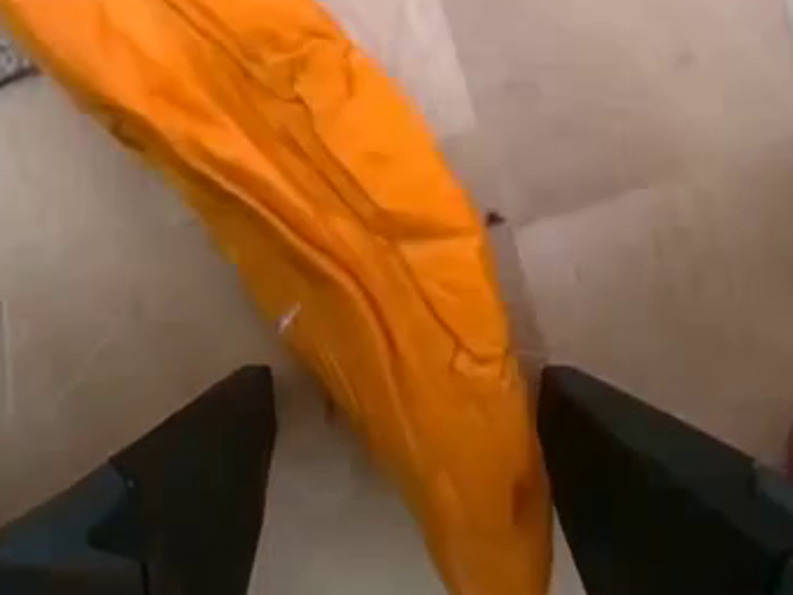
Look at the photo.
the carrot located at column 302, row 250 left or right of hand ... Left.
